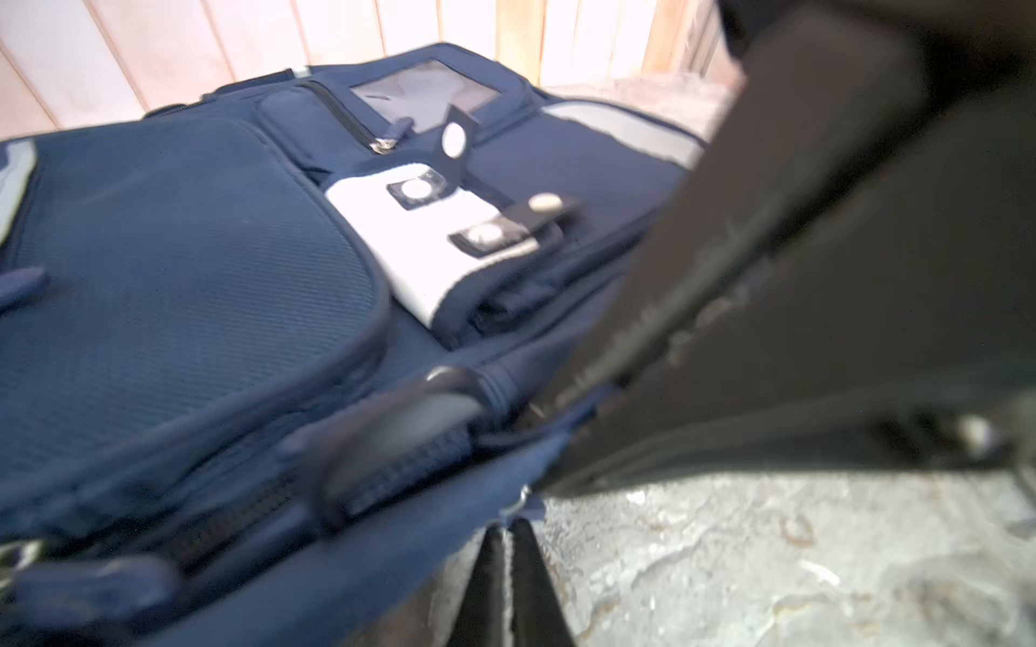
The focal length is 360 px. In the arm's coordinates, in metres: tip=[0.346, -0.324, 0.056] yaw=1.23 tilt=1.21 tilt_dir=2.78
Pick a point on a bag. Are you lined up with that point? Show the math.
Bag: pixel (332, 257)
Going straight down, the gripper lands at: (505, 541)
Gap right in the picture ≈ -0.065 m
Gap up in the picture ≈ 0.085 m
Picture right, in the arm's axes = (cos(yaw), sin(yaw)) = (cos(1.23), sin(1.23)) = (0.334, 0.942)
Picture up, in the arm's axes = (-sin(yaw), cos(yaw)) = (-0.942, 0.334)
Move = gap right · picture right + gap up · picture up = -0.065 · (0.334, 0.942) + 0.085 · (-0.942, 0.334) = (-0.102, -0.033) m
Goal = tip + move = (0.346, -0.324) + (-0.102, -0.033) = (0.244, -0.357) m
Distance to move = √((-0.102)² + (-0.033)²) = 0.107 m
Lined up (within 0.02 m)? 0.107 ≥ 0.02, so no
